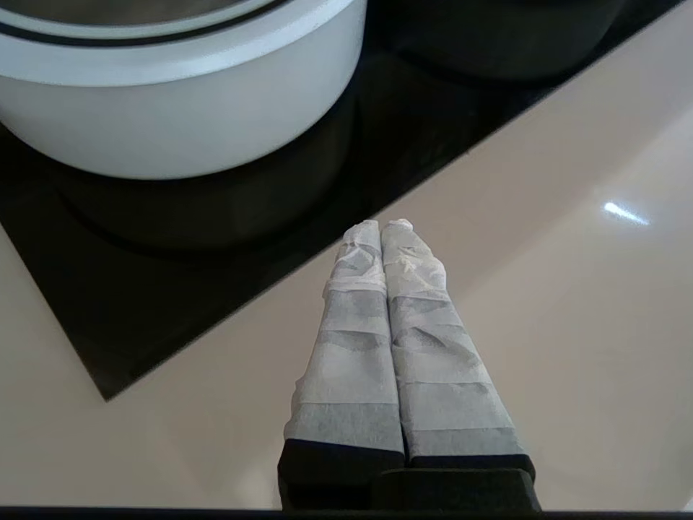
the point at 282,341 observed depth:
32 centimeters
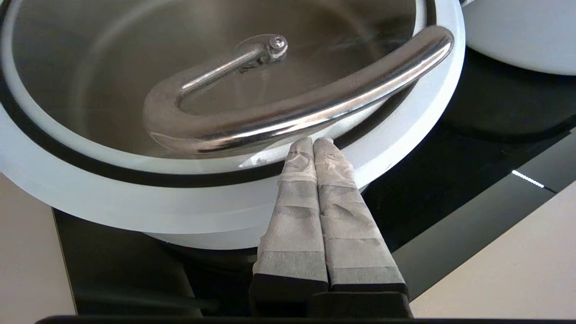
the point at 392,223 observed depth:
27 centimeters
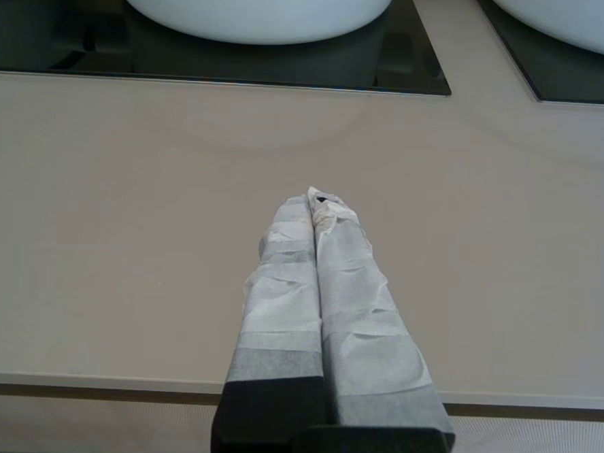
the point at 28,286 observed depth:
24 centimeters
